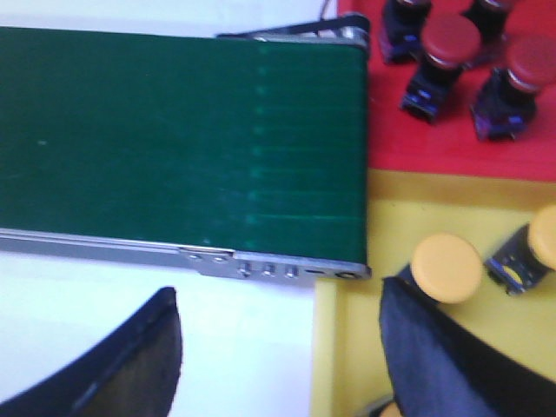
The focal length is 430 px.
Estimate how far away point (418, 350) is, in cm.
8.9
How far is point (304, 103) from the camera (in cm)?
28.1
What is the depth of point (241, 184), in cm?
26.3
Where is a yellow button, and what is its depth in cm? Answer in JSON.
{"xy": [446, 264], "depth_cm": 23.2}
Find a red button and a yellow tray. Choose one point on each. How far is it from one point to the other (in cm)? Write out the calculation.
Red button: pixel (450, 38), depth ≈ 28.3 cm
Yellow tray: pixel (412, 206), depth ≈ 32.5 cm
Difference across the image ≈ 11.1 cm
Depth difference = 32.5 - 28.3 = 4.2 cm
Distance = sqrt(difference across the image^2 + depth difference^2) = sqrt(11.1^2 + 4.2^2) = 11.9 cm
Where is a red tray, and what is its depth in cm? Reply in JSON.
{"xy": [404, 142], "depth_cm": 34.1}
